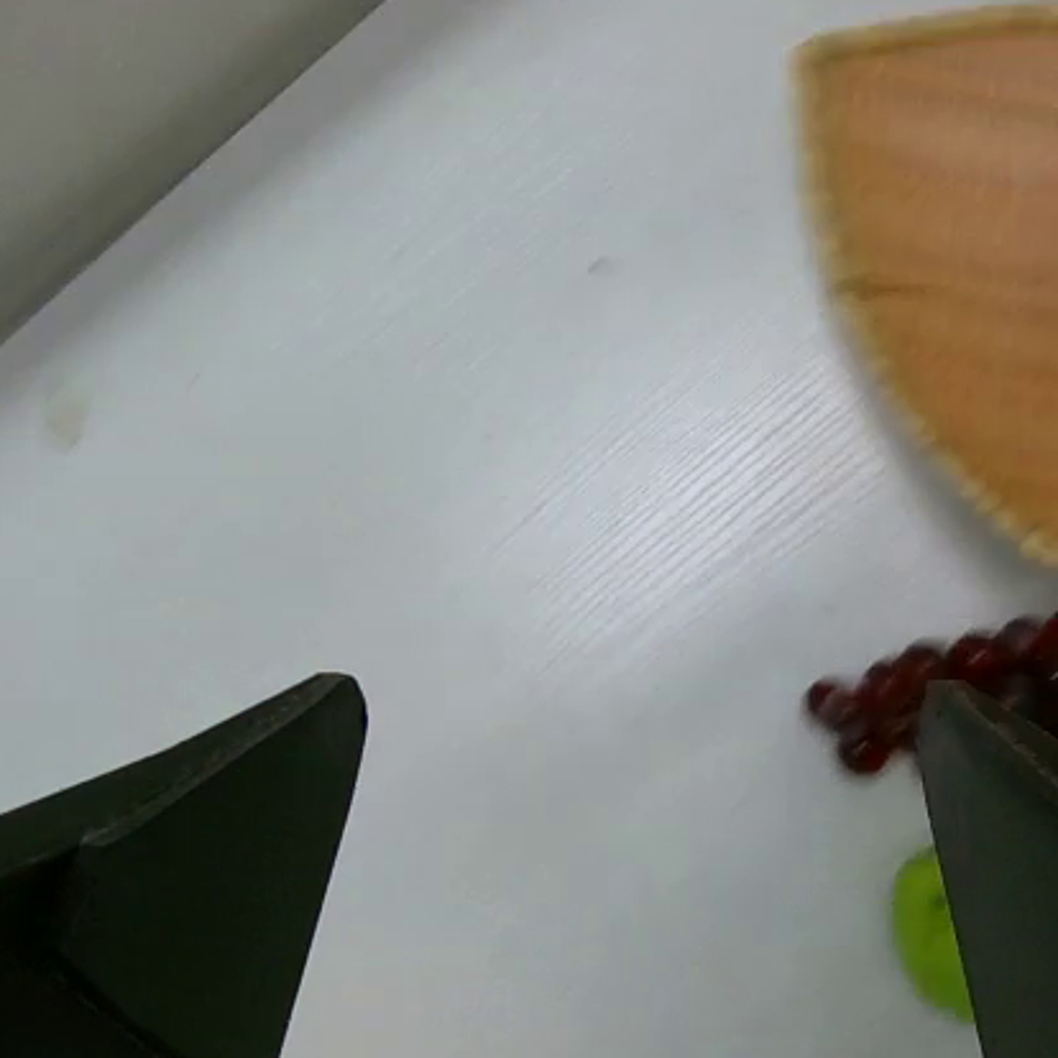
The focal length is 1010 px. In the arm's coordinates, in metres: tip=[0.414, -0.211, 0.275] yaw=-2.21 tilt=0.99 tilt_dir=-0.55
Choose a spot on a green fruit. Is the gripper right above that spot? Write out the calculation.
Green fruit: pixel (926, 936)
Where the gripper would land: (749, 689)
Error right in the picture ≈ 0.063 m
Error up in the picture ≈ -0.084 m
Picture right, in the arm's axes = (cos(yaw), sin(yaw)) = (cos(-2.21), sin(-2.21)) = (-0.597, -0.803)
Picture up, in the arm's axes = (-sin(yaw), cos(yaw)) = (0.803, -0.597)
Move = error right × picture right + error up × picture up = 0.063 × (-0.597, -0.803) + (-0.084) × (0.803, -0.597) = (-0.105, 0.000) m
Goal = tip + move = (0.414, -0.211) + (-0.105, 0.000) = (0.309, -0.211) m
Distance to move = √((-0.105)² + 0.000²) = 0.105 m
Lined up (within 0.02 m)? 0.105 ≥ 0.02, so no
